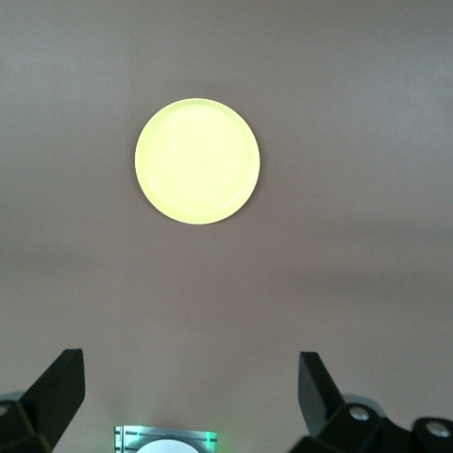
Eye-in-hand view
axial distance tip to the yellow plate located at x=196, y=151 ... 402 millimetres
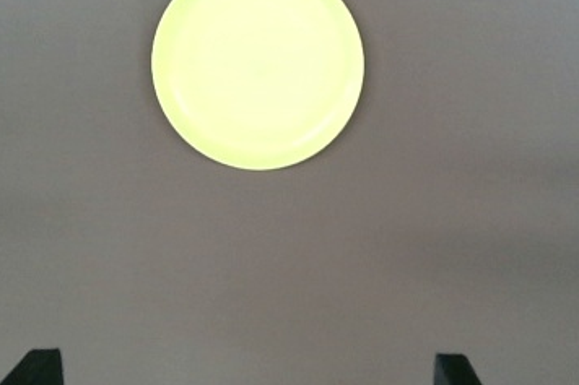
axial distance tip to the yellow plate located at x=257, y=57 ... 409 millimetres
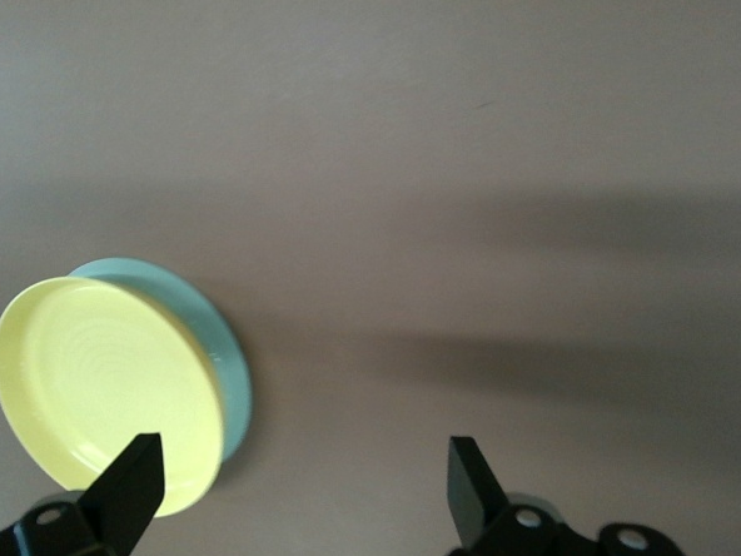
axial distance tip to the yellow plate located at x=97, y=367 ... 179 millimetres
